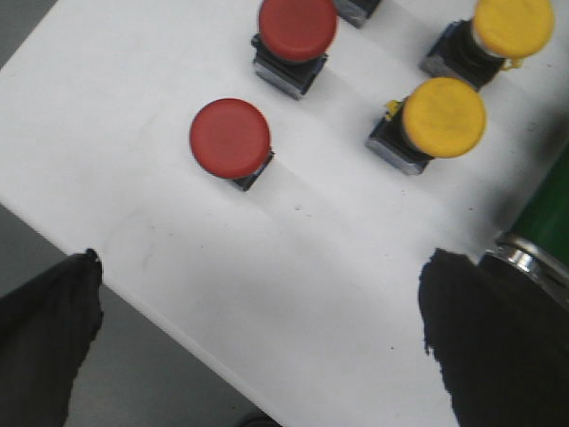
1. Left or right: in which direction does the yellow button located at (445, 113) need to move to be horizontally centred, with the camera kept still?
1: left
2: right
1
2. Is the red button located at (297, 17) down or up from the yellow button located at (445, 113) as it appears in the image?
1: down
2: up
2
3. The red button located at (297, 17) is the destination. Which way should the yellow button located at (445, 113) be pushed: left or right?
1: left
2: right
1
